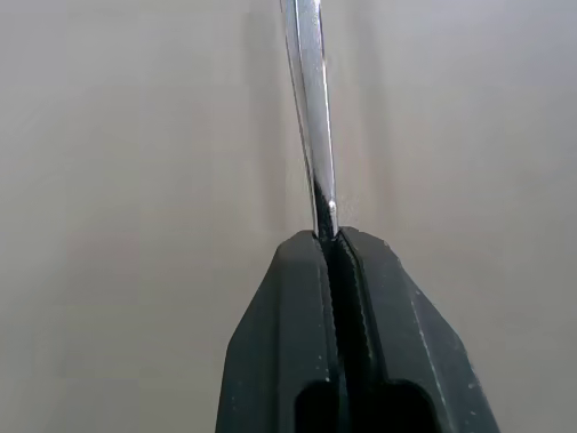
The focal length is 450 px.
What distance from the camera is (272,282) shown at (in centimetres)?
7.5

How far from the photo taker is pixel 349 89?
150 mm

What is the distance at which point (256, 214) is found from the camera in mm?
129

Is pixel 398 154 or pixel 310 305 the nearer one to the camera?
pixel 310 305

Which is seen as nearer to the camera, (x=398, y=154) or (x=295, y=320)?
(x=295, y=320)

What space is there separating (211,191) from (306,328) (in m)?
0.079

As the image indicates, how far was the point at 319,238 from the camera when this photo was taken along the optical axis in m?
0.093

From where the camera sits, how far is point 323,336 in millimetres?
63

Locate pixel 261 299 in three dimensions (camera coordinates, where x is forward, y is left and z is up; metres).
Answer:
(0.072, 0.004, -0.013)

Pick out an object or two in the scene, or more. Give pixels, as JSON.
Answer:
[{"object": "spoon", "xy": [306, 75]}]

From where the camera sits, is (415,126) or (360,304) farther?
(415,126)

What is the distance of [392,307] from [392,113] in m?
0.091

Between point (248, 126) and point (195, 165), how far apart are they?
0.84 inches

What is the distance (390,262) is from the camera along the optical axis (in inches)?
2.99

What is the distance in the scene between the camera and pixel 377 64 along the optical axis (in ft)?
0.505

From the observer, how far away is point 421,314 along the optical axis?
0.067m

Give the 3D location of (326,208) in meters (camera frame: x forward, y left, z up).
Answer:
(0.119, -0.010, 0.002)
